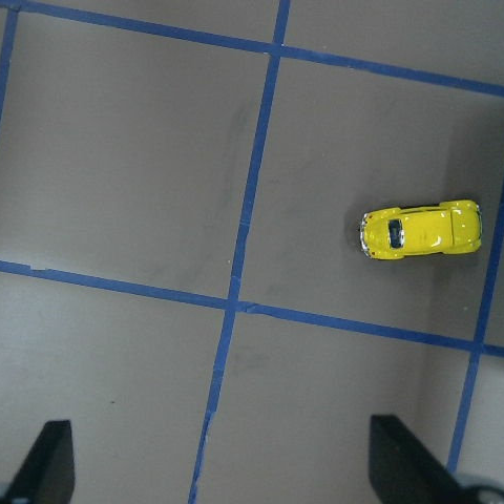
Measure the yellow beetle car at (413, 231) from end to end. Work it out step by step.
True size ≈ 10.4 cm
Endpoints: (360, 237), (481, 224)
Apparent size = √((481 − 360)² + (237 − 224)²) = 122 px
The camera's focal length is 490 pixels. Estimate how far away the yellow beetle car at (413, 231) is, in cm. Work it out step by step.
Depth = focal length × true size / apparent size = 490 × 10.4 / 122 = 41.8 cm
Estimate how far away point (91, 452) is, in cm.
46.5
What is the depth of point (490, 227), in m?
0.460
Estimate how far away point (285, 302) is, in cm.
46.0
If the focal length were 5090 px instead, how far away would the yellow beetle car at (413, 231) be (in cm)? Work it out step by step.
Depth = focal length × true size / apparent size = 5090 × 10.4 / 122 = 433.9 cm
